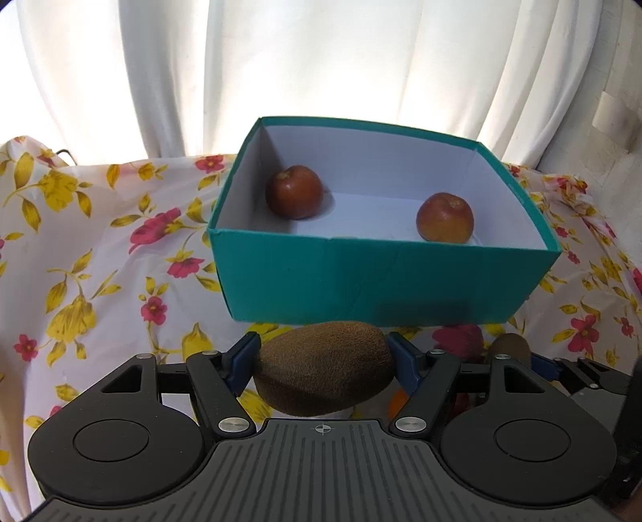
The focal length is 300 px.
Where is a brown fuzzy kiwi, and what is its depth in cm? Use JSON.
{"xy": [322, 368], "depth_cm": 11.5}
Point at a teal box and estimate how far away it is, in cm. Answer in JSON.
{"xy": [357, 262], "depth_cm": 20.0}
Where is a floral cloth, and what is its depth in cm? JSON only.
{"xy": [108, 269], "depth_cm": 28.5}
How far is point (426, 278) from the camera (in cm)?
21.4
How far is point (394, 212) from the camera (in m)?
0.38
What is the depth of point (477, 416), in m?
0.06
